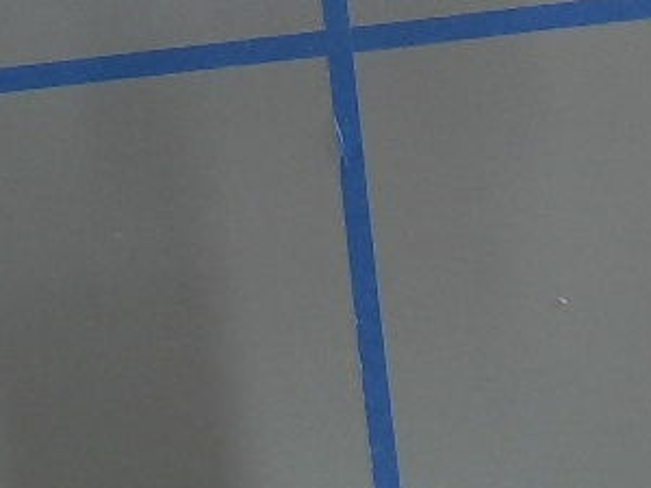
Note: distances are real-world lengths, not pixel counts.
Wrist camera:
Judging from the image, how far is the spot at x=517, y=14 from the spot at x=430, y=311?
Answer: about 12.3 cm
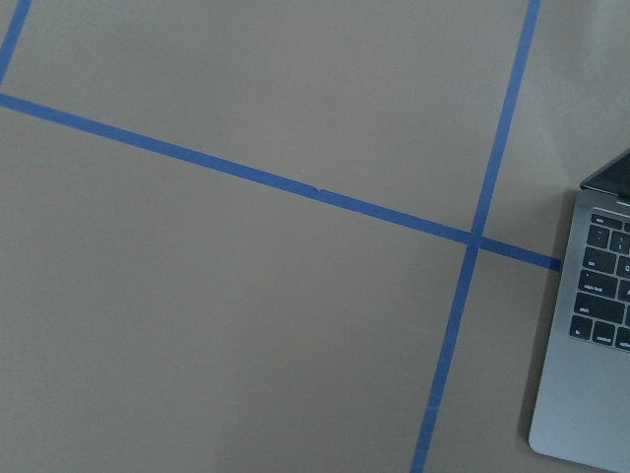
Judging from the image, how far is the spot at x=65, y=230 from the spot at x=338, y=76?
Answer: about 24.8 cm
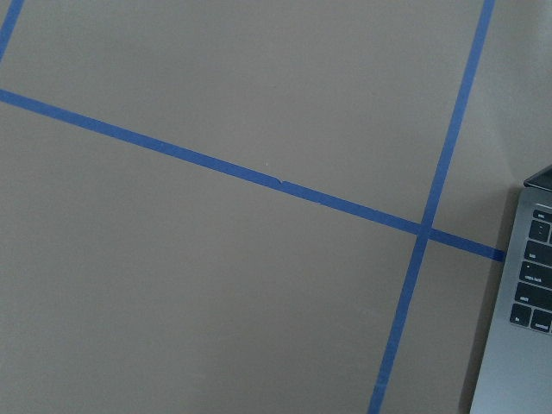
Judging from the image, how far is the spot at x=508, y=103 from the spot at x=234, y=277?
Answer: about 29.2 cm
